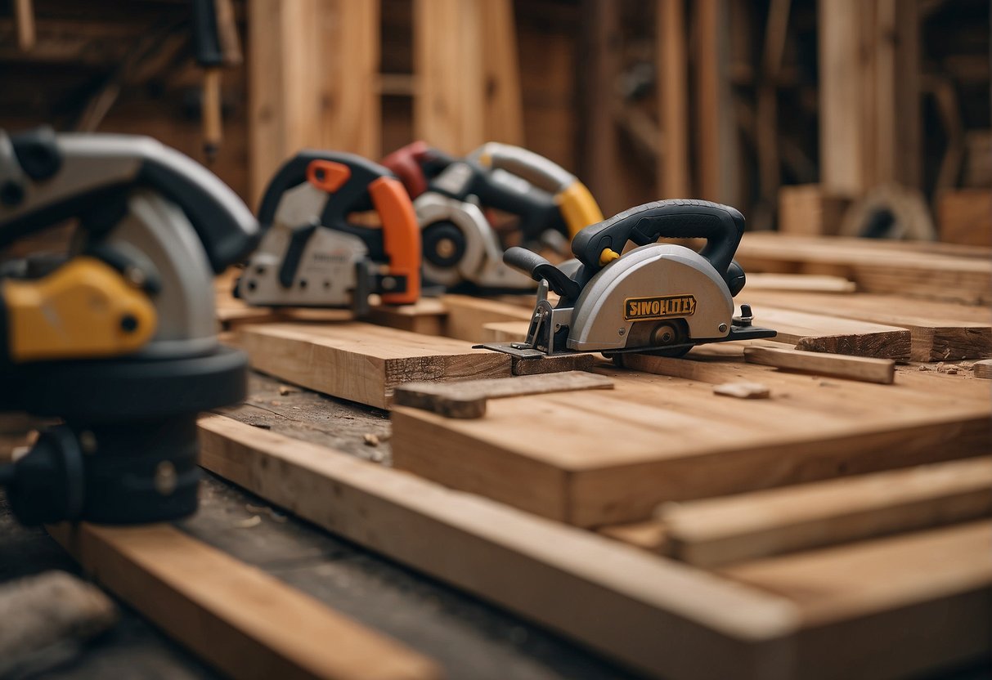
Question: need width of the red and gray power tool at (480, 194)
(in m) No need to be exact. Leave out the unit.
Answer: 0.2

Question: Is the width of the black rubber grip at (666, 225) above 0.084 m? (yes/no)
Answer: no

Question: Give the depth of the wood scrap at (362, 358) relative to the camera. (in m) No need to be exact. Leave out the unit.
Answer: 2.0

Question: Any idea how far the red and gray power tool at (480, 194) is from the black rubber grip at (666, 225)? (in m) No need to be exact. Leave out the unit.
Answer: 0.7

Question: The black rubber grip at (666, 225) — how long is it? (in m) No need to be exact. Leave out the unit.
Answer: 0.2

